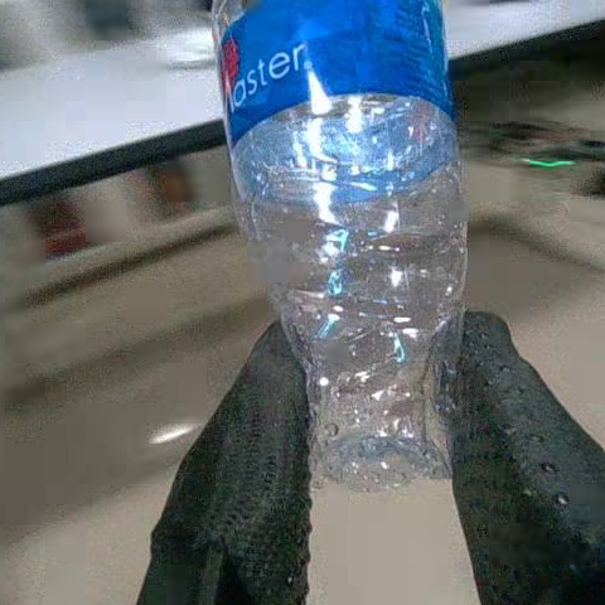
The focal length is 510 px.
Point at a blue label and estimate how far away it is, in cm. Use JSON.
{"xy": [290, 53], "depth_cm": 8.3}
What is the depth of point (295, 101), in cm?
8.5
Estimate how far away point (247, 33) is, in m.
0.088
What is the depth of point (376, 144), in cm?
8.5
